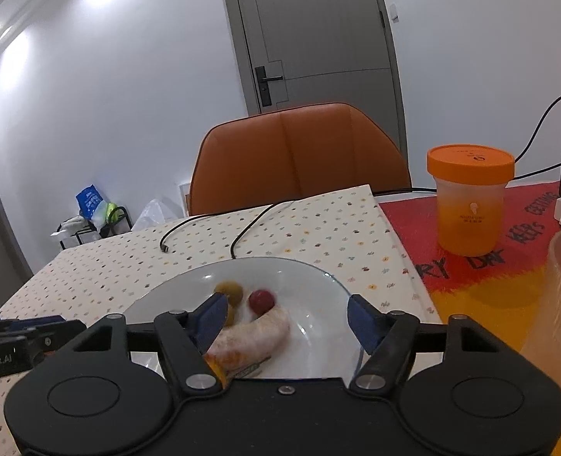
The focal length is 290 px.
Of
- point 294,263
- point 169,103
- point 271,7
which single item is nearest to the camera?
point 294,263

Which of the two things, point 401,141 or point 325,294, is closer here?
point 325,294

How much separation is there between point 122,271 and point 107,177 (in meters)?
1.709

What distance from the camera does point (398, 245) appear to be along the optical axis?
311 millimetres

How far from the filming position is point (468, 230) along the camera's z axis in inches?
10.09

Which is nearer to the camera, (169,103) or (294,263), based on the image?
(294,263)

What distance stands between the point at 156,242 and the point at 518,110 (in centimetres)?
93.9

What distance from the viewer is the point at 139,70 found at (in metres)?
1.437

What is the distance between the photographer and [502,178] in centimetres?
21.5

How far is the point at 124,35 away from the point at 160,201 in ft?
3.731

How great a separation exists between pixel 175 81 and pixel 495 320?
178.7 cm

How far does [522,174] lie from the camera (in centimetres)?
59.7

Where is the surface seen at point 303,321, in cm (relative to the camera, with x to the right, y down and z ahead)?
(1.8, 7.5, 22.4)

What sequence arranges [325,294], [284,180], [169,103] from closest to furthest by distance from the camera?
[325,294]
[284,180]
[169,103]

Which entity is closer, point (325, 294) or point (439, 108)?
point (325, 294)

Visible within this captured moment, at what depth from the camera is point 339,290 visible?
212 mm

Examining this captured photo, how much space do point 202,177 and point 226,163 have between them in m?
0.060

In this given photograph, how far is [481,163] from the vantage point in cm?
21.9

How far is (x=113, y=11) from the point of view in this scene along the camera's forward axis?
1.242m

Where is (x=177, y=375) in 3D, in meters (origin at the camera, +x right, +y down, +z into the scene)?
(-0.024, 0.034, 0.058)

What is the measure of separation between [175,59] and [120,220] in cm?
111.2

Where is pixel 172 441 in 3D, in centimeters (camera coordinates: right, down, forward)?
(-1.9, 3.7, 3.8)

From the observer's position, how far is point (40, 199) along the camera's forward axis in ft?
6.027
